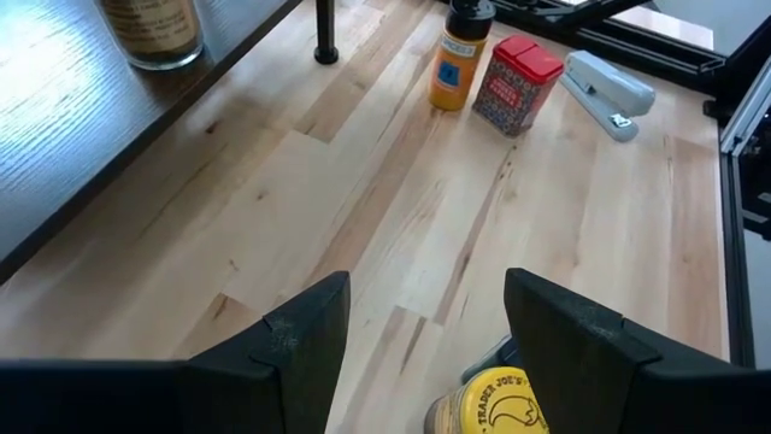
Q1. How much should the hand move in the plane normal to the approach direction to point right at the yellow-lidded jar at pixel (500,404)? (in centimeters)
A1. Right 4.4 cm / down 9.1 cm

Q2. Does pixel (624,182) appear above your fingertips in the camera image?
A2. Yes

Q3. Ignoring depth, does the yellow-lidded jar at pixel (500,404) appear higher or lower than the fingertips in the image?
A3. Lower

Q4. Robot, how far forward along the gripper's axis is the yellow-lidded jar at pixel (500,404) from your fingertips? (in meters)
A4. 0.048 m

